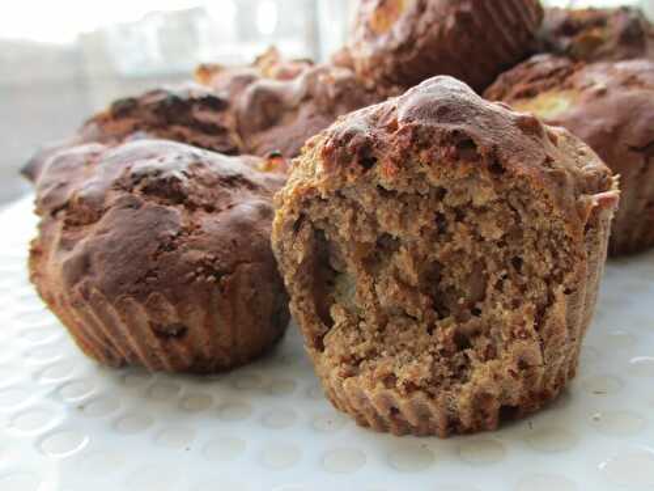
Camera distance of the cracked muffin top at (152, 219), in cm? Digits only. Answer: 24.4
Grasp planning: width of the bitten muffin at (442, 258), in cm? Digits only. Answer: 6.7
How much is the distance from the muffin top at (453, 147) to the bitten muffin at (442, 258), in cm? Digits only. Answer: 2.4
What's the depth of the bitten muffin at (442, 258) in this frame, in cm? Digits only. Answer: 21.3
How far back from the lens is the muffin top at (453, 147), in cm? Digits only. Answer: 20.3
